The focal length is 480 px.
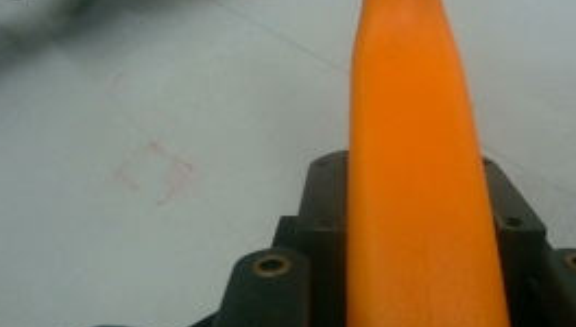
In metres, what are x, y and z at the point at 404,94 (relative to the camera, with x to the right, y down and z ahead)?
(0.022, -0.013, 0.086)

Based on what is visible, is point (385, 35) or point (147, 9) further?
point (147, 9)

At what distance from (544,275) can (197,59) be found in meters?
0.257

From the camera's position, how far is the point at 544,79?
0.611ft

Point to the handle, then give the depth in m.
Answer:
[420, 229], 0.072 m

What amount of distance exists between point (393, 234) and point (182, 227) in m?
0.162

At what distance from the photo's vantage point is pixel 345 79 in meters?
0.233

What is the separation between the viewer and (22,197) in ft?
0.927

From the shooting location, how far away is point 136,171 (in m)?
0.256

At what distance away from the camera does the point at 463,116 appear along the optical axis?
0.271ft

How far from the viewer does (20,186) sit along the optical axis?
0.948 feet

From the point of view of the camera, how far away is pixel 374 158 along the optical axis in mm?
81

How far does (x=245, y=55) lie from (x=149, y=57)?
0.074 metres

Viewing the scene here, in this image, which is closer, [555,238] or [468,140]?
[468,140]

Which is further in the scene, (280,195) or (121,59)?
(121,59)

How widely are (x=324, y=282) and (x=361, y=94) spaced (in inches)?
1.40

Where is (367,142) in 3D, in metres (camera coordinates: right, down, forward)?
(0.014, -0.004, 0.083)

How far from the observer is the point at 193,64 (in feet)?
0.958
